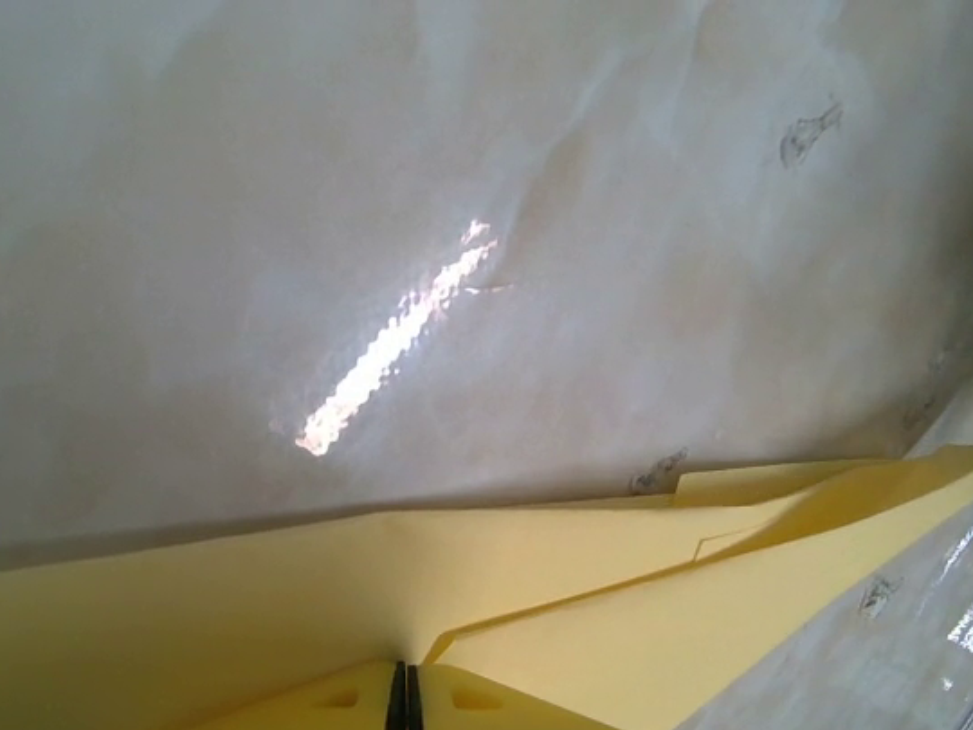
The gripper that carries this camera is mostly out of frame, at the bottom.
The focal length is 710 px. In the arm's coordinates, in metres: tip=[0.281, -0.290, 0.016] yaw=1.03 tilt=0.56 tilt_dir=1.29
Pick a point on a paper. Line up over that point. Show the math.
Paper: at (45, 667)
Where the gripper would land: (401, 692)
Error right in the image ≈ -0.041 m
Error up in the image ≈ 0.020 m
Image right, in the arm's axes = (cos(yaw), sin(yaw)) = (cos(1.03), sin(1.03)) = (0.515, 0.857)
Image up, in the arm's axes = (-sin(yaw), cos(yaw)) = (-0.857, 0.515)
Move = error right × image right + error up × image up = -0.041 × (0.515, 0.857) + 0.020 × (-0.857, 0.515) = (-0.038, -0.025) m
New position = tip + move = (0.281, -0.290) + (-0.038, -0.025) = (0.243, -0.315) m
Distance to move = √((-0.038)² + (-0.025)²) = 0.045 m
Already lined up (within 0.02 m)? 0.045 ≥ 0.02, so no
